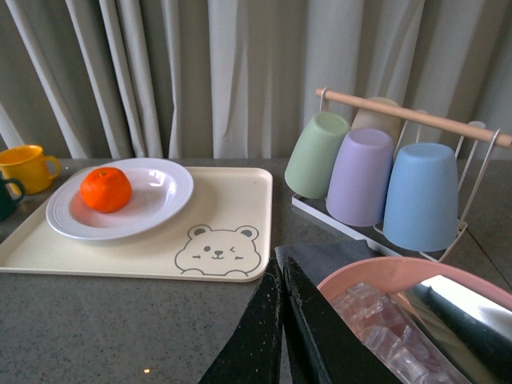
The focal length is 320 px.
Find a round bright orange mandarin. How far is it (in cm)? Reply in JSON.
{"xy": [106, 188], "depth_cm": 48.1}
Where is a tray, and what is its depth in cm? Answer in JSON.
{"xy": [216, 240], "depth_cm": 45.6}
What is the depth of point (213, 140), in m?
0.662
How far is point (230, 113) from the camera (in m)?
0.596
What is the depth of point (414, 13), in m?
0.478
